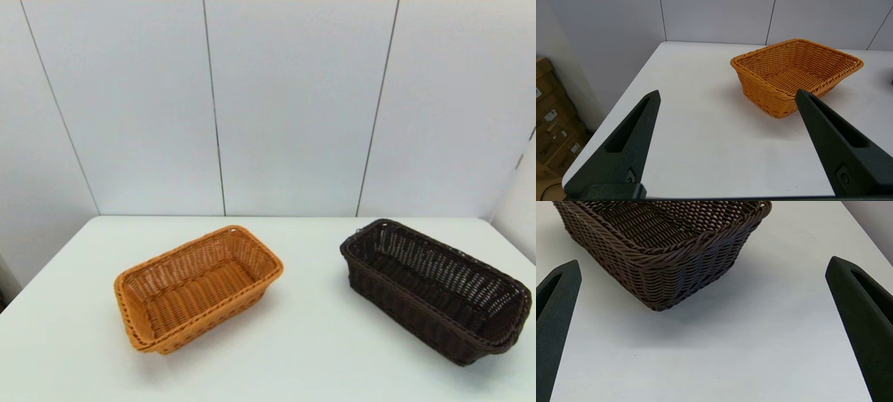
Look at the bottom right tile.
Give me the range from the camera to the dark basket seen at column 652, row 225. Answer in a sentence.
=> The dark basket seen at column 652, row 225 lies at roughly 49.6 cm from the camera.
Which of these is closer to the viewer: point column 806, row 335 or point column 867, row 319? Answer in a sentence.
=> Checking point column 806, row 335 against point column 867, row 319, the one with less depth is point column 867, row 319.
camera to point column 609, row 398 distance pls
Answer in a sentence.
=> Point column 609, row 398 sits 29.7 cm from the camera.
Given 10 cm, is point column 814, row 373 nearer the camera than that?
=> No
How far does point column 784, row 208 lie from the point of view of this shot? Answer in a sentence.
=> The z-distance from the camera to point column 784, row 208 is 58.6 cm.
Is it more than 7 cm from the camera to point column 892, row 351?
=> Yes
